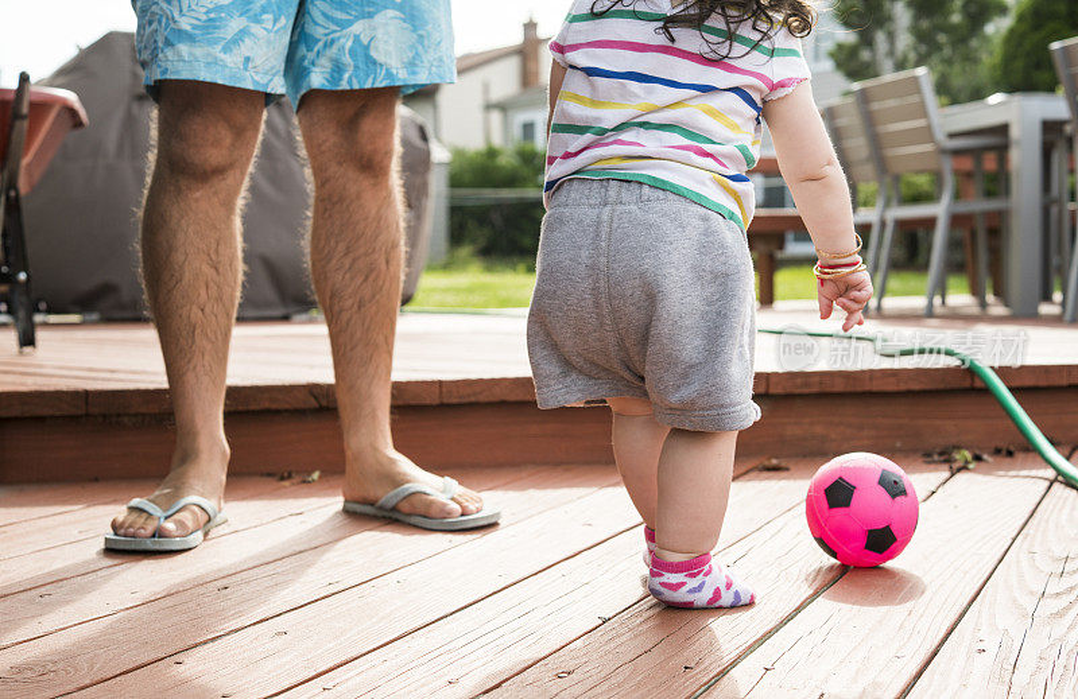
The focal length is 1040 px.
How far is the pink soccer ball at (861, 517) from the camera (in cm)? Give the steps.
Edge pixels: (863, 452), (863, 568)
Actual size ≈ 16.2 cm
Apparent size = 568 - 452 = 116 px
Distance from the camera = focal length × actual size / apparent size = 1040 × 16.2 / 116 = 145.2 cm
